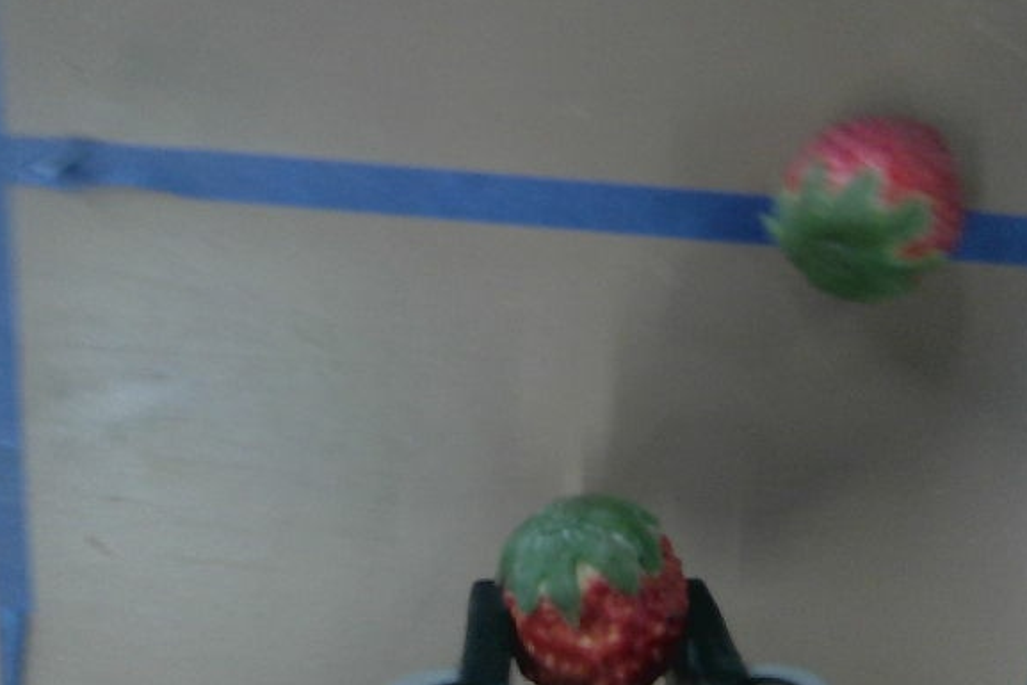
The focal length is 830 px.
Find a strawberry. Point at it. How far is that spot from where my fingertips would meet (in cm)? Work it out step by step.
Where the fingertips would meet: at (588, 632), depth ≈ 16.0 cm
Strawberry: at (591, 580), depth ≈ 12.4 cm
Ahead = object depth - fingertip depth = 12.4 - 16.0 = -3.6 cm
Right of the fingertips ≈ -0.2 cm
Down from the fingertips ≈ -2.1 cm
Total distance = √(ahead² + right² + down²) = √((-3.6)² + (-0.2)² + (-2.1)²) = 4.2 cm
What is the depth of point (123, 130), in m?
0.168
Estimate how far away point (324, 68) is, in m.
0.164
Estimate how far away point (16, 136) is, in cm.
16.9
